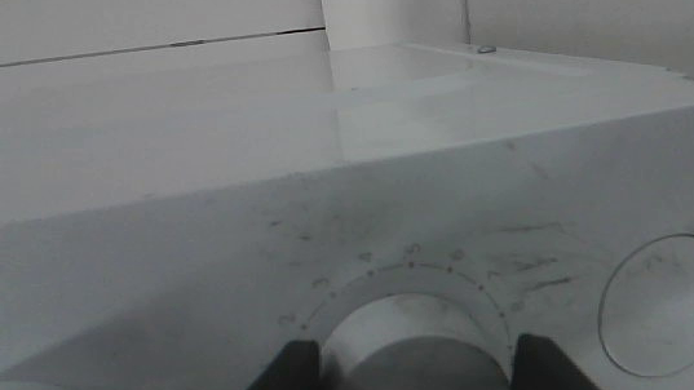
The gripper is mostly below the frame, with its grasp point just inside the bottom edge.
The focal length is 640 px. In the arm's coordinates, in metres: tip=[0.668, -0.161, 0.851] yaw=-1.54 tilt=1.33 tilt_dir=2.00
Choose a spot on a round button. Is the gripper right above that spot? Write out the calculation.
Round button: pixel (668, 306)
Spot straight below the gripper: (414, 384)
Gap right in the image: about -0.011 m (as if seen from straight overhead; perspective puts the point's pixel right of the landing spot)
Gap up in the image: about -0.011 m (as if seen from straight overhead; perspective puts the point's pixel above the landing spot)
Image right, in the arm's axes = (cos(yaw), sin(yaw)) = (cos(-1.54), sin(-1.54)) = (0.031, -1.000)
Image up, in the arm's axes = (-sin(yaw), cos(yaw)) = (1.000, 0.031)
Move = gap right * image right + gap up * image up = -0.011 * (0.031, -1.000) + (-0.011) * (1.000, 0.031) = (-0.011, 0.011) m
Goal = tip + move = (0.668, -0.161) + (-0.011, 0.011) = (0.657, -0.150) m
Distance to move = sqrt((-0.011)^2 + 0.011^2) = 0.016 m
Lined up (within 0.02 m)? 0.016 < 0.02, so yes
